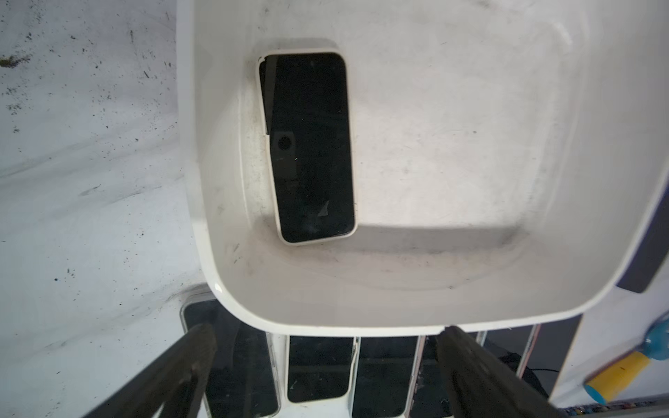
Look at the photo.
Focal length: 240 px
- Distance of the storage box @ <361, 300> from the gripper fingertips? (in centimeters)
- 10.3cm
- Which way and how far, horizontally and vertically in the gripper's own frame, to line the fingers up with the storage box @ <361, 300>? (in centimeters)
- 2.7cm right; 6.4cm down
